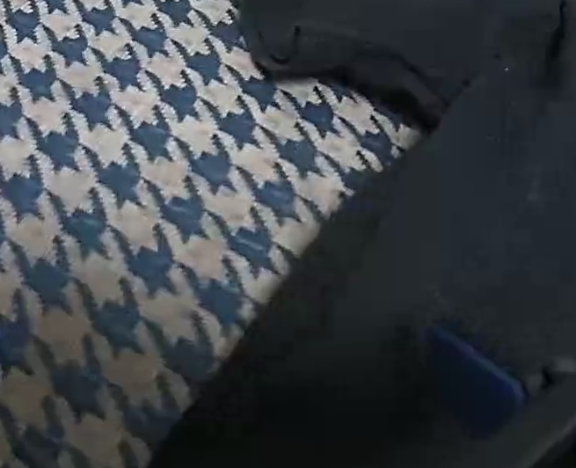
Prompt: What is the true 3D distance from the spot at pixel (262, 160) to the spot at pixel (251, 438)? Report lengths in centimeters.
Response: That's roughly 11.0 cm.

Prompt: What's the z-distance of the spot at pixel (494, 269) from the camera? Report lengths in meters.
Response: Somewhere near 0.208 m.

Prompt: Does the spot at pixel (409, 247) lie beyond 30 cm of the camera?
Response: No

